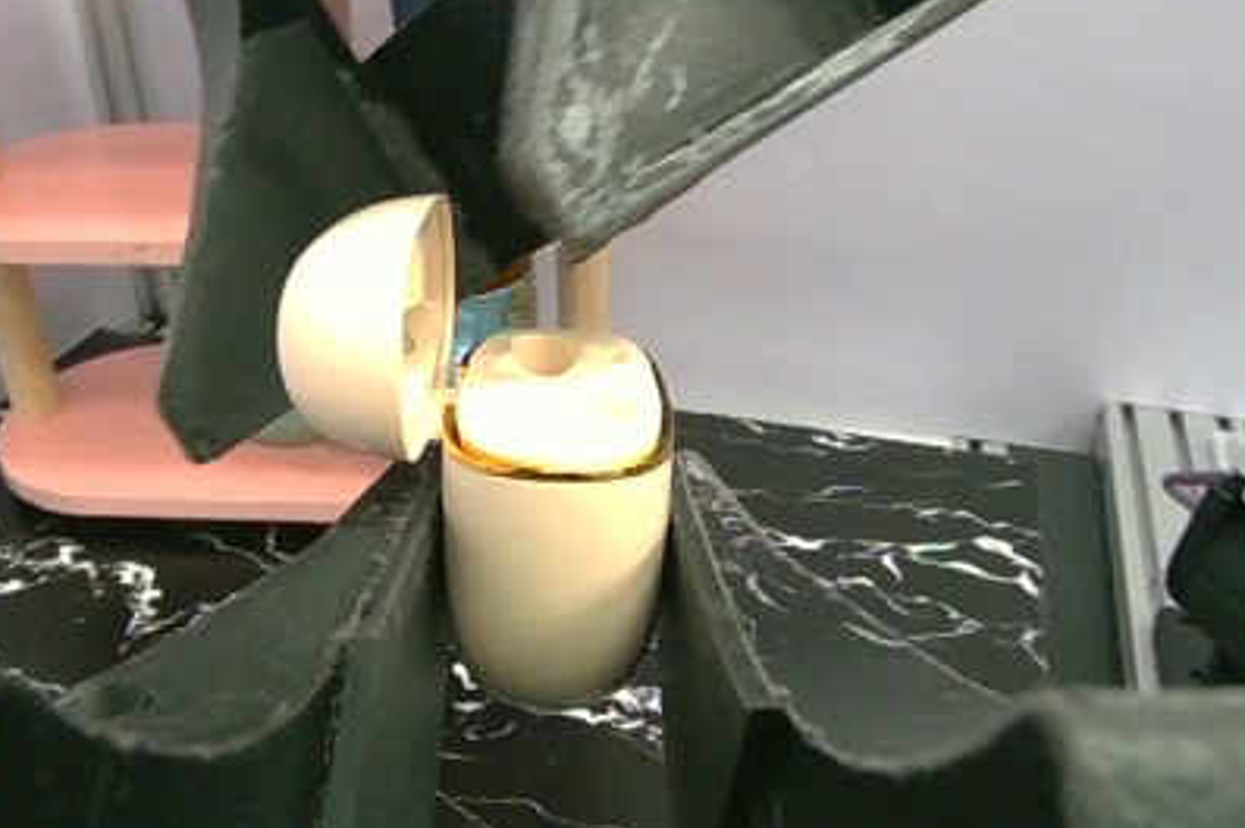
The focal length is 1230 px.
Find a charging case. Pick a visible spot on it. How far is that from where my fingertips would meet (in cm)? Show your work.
Where the fingertips would meet: at (550, 484), depth ≈ 14.9 cm
Charging case: at (556, 415), depth ≈ 11.5 cm
Ahead = object depth - fingertip depth = 11.5 - 14.9 = -3.4 cm
Right of the fingertips ≈ 0.1 cm
Down from the fingertips ≈ -1.1 cm
Straight-line distance = √(ahead² + right² + down²) = √((-3.4)² + 0.1² + (-1.1)²) = 3.6 cm
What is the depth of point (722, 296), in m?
0.859
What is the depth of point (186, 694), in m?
0.076
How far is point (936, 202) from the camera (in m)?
0.796
